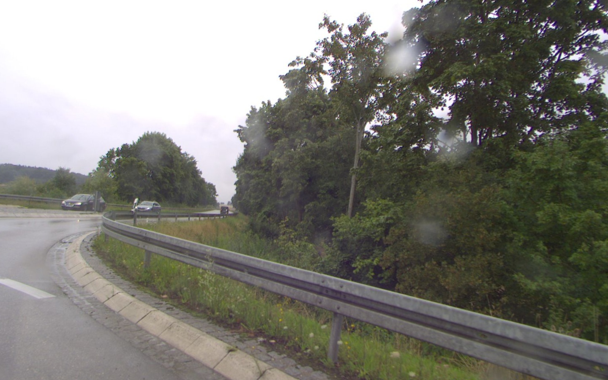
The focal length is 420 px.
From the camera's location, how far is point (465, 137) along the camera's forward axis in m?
12.0

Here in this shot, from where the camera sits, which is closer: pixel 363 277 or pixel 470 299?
pixel 470 299

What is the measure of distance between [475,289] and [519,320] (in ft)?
2.97

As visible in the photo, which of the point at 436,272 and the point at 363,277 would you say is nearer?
the point at 436,272

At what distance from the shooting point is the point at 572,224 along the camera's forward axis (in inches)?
281

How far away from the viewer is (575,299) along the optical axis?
7709 mm

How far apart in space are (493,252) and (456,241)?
73 centimetres

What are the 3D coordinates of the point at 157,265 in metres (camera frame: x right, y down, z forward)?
(-2.39, 1.19, 6.59)

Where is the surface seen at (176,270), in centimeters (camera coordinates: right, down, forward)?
(-217, 131, 692)

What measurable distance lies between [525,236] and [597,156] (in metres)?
1.86

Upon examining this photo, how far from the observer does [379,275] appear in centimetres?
1039

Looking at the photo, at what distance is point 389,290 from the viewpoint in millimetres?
10558

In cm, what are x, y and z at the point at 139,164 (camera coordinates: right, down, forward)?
(-2997, -451, 7402)

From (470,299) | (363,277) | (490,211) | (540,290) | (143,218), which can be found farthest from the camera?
(143,218)

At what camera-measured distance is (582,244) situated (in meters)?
7.88

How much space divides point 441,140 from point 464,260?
7365mm

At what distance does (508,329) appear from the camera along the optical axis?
8.36m

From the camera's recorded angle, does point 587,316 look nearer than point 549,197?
Yes

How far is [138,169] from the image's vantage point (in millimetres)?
75179

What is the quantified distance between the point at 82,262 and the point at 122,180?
235 feet

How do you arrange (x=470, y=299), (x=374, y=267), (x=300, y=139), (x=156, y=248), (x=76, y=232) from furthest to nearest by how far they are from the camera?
(x=300, y=139)
(x=76, y=232)
(x=374, y=267)
(x=470, y=299)
(x=156, y=248)

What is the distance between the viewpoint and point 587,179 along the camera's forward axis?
7.84 m

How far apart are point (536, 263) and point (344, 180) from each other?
18342 millimetres
